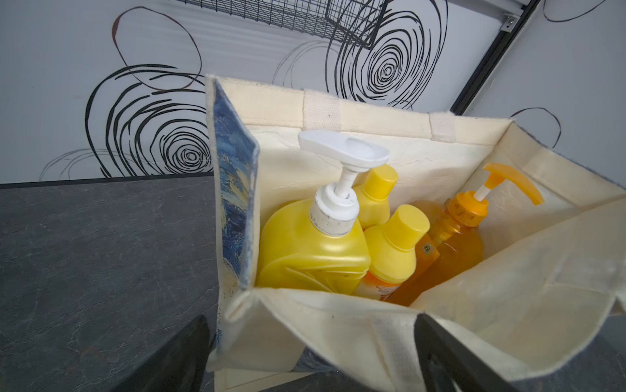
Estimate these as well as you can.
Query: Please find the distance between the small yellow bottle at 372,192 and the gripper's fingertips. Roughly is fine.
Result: around 15cm
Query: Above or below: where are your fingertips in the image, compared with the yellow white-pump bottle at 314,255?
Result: below
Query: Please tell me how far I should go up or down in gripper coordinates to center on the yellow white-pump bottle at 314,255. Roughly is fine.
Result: down: 2cm
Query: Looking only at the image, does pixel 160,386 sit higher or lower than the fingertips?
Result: lower
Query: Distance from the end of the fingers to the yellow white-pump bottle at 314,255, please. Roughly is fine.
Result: around 7cm
